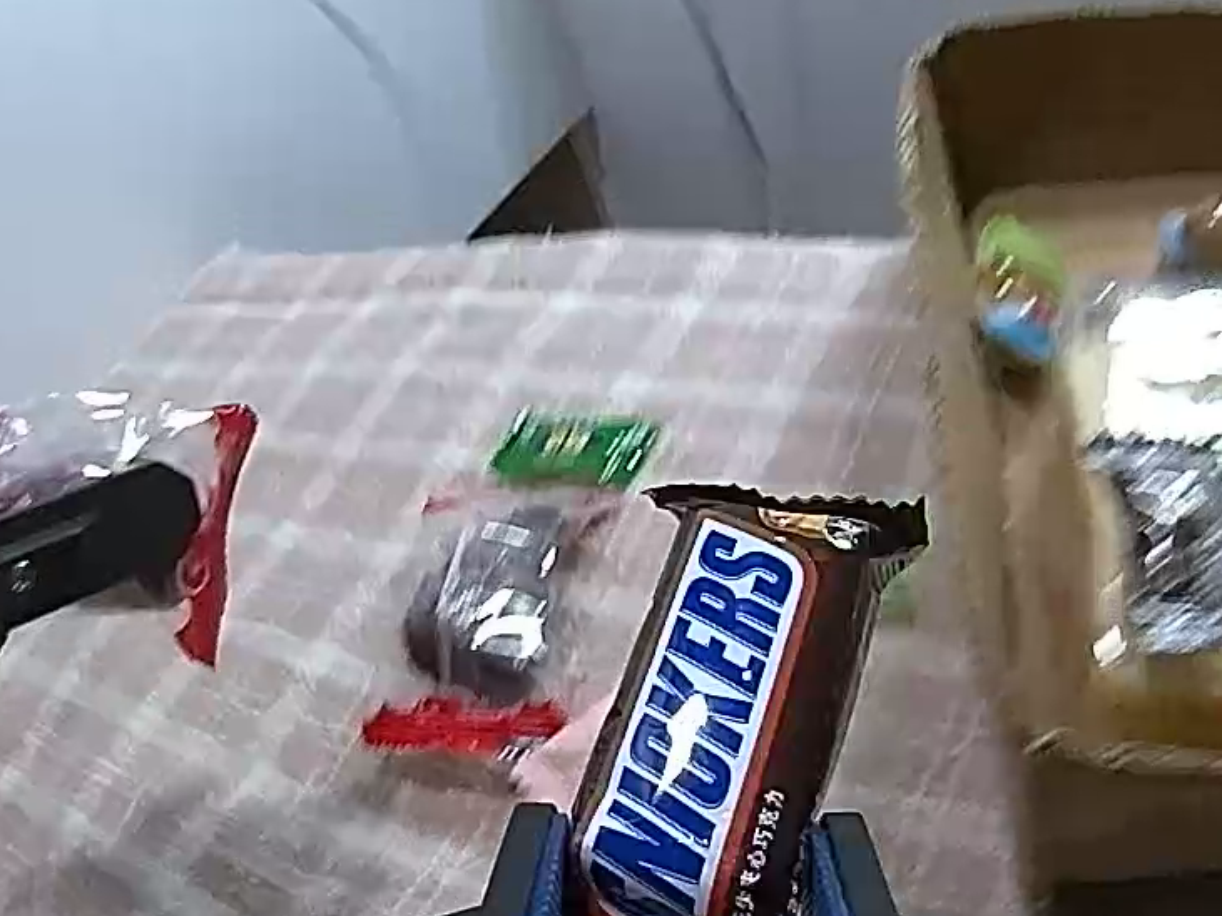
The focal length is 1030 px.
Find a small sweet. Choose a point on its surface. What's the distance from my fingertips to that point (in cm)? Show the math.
Where the fingertips would meet: pixel (684, 862), depth ≈ 12.9 cm
Small sweet: pixel (711, 763), depth ≈ 11.3 cm
Forward = object depth - fingertip depth = 11.3 - 12.9 = -1.6 cm
Right of the fingertips ≈ 0.3 cm
Down from the fingertips ≈ -1.6 cm
Total distance = √(forward² + right² + down²) = √((-1.6)² + 0.3² + (-1.6)²) = 2.3 cm
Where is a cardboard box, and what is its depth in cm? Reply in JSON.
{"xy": [1090, 121], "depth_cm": 29.3}
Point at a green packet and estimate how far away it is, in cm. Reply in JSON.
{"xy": [552, 445], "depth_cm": 29.3}
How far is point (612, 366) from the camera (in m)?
0.317
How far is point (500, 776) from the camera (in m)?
0.230
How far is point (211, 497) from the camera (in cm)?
18.4
